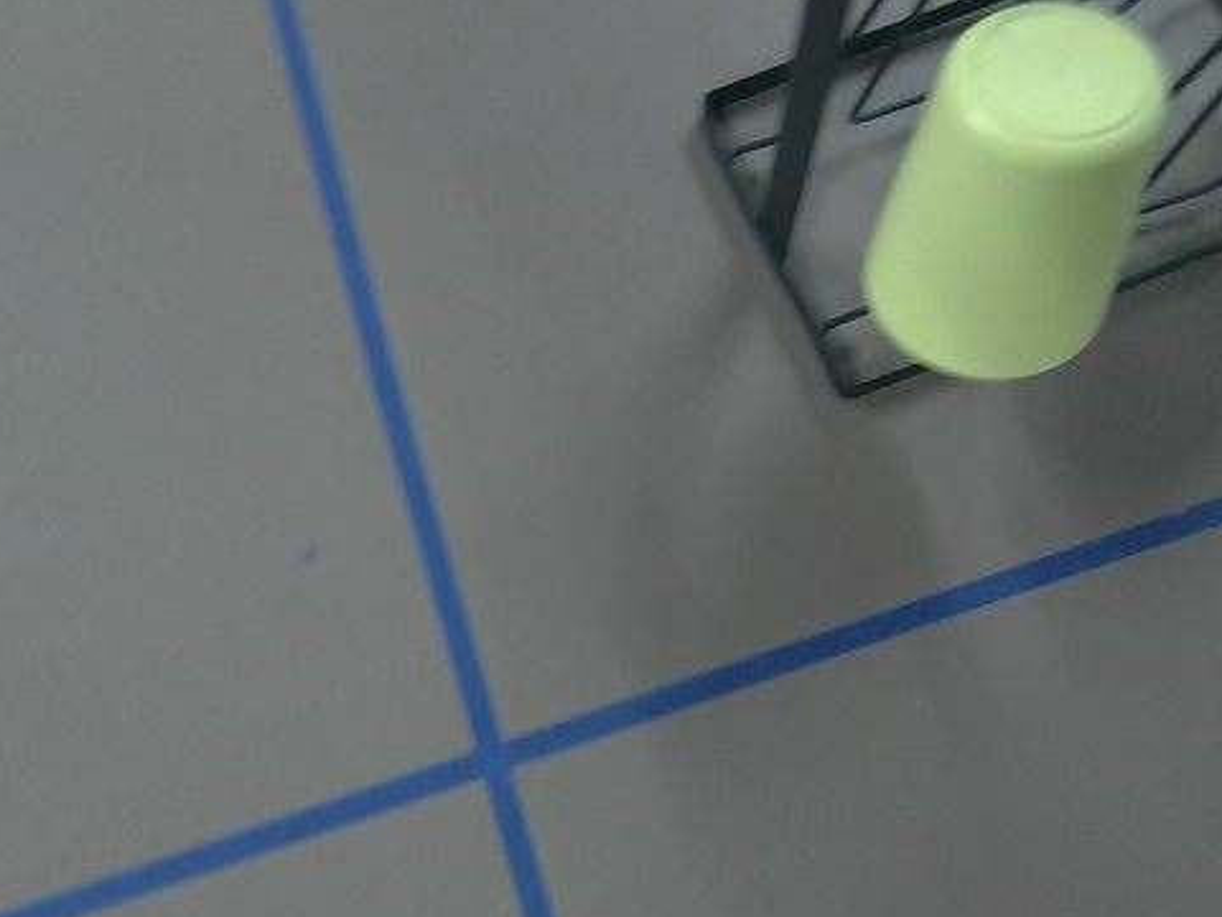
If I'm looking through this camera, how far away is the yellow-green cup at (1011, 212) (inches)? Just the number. 11.9
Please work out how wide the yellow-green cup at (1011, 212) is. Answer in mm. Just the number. 63
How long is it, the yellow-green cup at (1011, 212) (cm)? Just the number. 10.3
